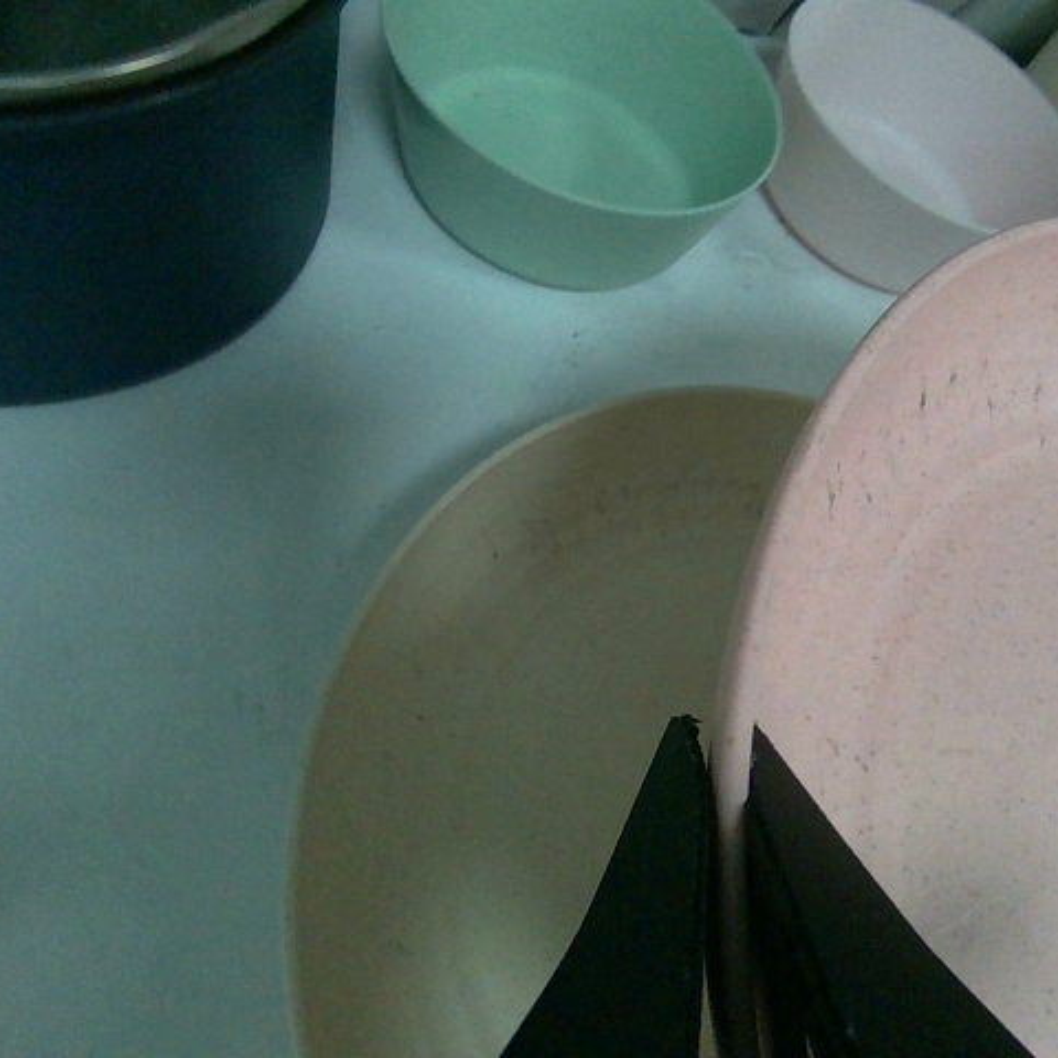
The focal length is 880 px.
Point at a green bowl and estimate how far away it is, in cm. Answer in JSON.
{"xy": [583, 133], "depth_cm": 30.0}
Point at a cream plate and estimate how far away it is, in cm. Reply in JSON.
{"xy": [503, 730], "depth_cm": 19.0}
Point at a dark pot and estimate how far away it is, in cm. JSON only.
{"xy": [106, 199], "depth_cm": 15.7}
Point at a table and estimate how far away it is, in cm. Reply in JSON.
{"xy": [106, 618], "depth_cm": 18.5}
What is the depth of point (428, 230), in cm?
26.3
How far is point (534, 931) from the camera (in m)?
0.175
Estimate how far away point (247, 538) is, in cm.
20.3
